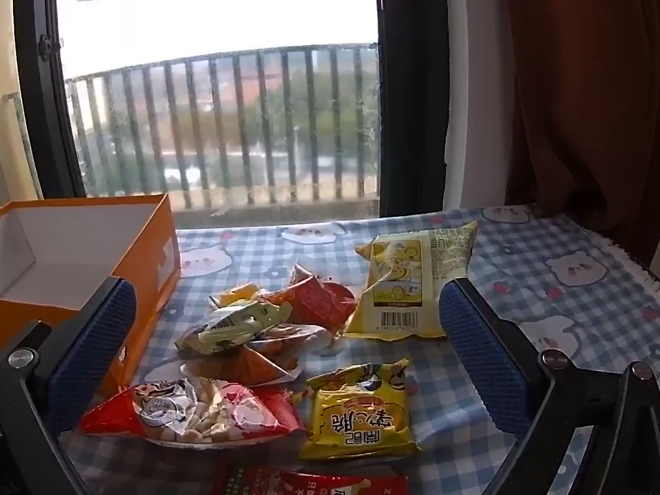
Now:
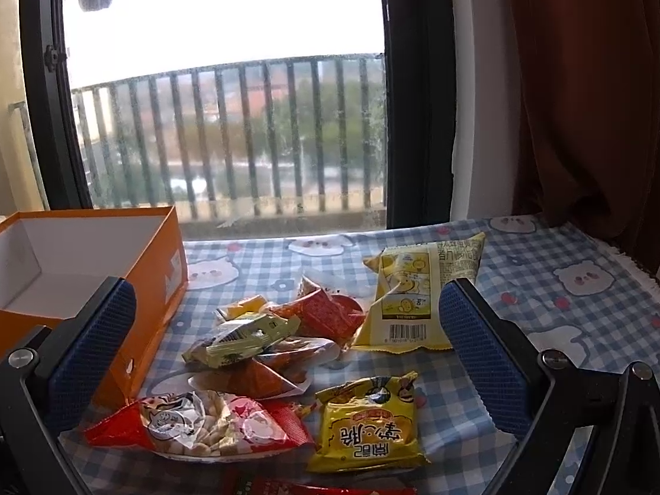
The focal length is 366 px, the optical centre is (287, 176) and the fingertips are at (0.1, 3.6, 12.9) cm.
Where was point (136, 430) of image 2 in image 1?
[129, 417]
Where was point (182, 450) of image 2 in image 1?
[173, 436]
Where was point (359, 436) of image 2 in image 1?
[350, 423]
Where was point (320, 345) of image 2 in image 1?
[312, 332]
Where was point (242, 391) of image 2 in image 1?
[234, 378]
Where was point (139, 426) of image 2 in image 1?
[132, 413]
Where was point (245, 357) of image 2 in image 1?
[237, 344]
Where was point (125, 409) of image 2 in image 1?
[118, 396]
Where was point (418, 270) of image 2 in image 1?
[410, 258]
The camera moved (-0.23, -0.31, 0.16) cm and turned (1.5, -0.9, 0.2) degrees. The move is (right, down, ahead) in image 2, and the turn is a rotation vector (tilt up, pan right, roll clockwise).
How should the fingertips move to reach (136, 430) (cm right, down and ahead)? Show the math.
In image 1: (129, 417)
Lens distortion: too large to triangulate
Depth ≈ 19.5 cm
Right of the camera ≈ -10.6 cm
Down from the camera ≈ 17.9 cm
From the fingertips = (right, down, depth) - fingertips = (-10.6, 17.9, 19.5) - (0.1, 3.6, 12.9) = (-10.7, 14.3, 6.6) cm
Would closing now pinch that exact spot? no
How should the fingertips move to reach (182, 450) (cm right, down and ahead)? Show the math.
In image 1: (173, 436)
Lens distortion: too large to triangulate
Depth ≈ 18.9 cm
Right of the camera ≈ -7.2 cm
Down from the camera ≈ 18.6 cm
From the fingertips = (right, down, depth) - fingertips = (-7.2, 18.6, 18.9) - (0.1, 3.6, 12.9) = (-7.3, 15.0, 6.0) cm
Would closing now pinch that exact spot? no
